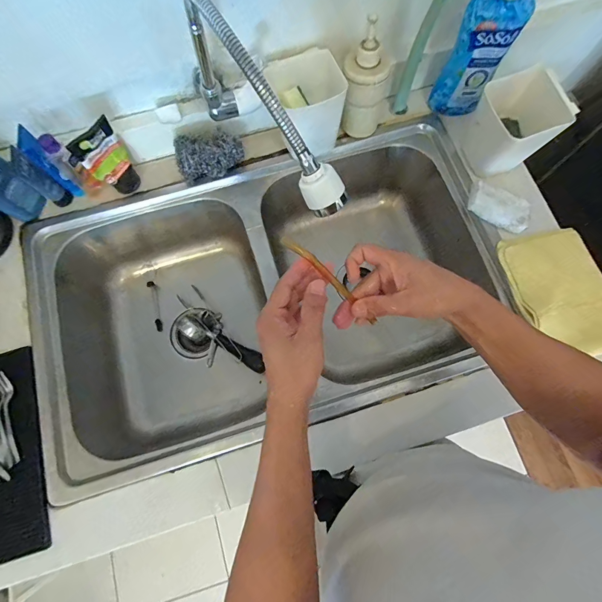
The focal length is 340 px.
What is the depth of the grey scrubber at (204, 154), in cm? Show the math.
Opposite edges: (175, 157), (244, 157)
Real span: about 12.6 cm
Span in the image = 244 - 175 = 69 px
Distance = focal length * real span / span in the image = 340 * 12.6 / 69 = 62.1 cm
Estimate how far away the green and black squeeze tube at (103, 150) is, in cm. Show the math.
Opposite edges: (85, 131), (129, 194)
Real span: about 13.1 cm
Span in the image = sqrt((129 - 85)^2 + (194 - 131)^2) = 77 px
Distance = focal length * real span / span in the image = 340 * 13.1 / 77 = 57.8 cm
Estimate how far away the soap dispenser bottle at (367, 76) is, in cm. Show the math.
Opposite edges: (369, 14), (368, 137)
Real span: about 20.1 cm
Span in the image = sqrt((369 - 368)^2 + (137 - 14)^2) = 123 px
Distance = focal length * real span / span in the image = 340 * 20.1 / 123 = 55.6 cm
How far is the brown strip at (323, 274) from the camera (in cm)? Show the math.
Opposite edges: (284, 237), (355, 301)
Real span: about 9.9 cm
Span in the image = sqrt((355 - 284)^2 + (301 - 237)^2) = 96 px
Distance = focal length * real span / span in the image = 340 * 9.9 / 96 = 35.1 cm
